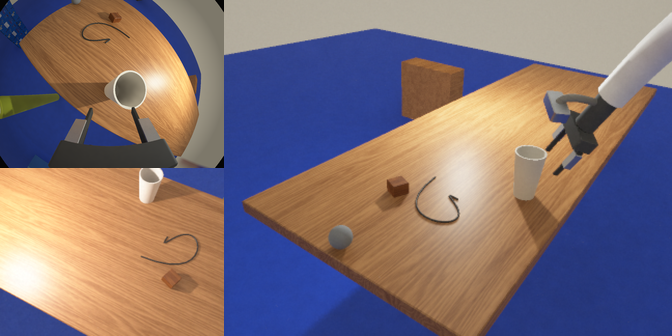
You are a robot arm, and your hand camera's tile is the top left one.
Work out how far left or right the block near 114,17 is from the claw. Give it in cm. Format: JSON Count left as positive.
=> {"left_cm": -1.2}
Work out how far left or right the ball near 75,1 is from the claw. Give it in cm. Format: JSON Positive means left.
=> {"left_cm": 15.1}
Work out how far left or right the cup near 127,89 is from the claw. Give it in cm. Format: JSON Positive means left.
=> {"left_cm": -3.9}
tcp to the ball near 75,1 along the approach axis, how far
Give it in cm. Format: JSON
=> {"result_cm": 16.9}
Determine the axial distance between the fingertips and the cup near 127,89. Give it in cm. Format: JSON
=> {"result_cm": 8.1}
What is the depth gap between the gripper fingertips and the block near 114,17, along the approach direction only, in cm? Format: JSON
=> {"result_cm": 18.1}
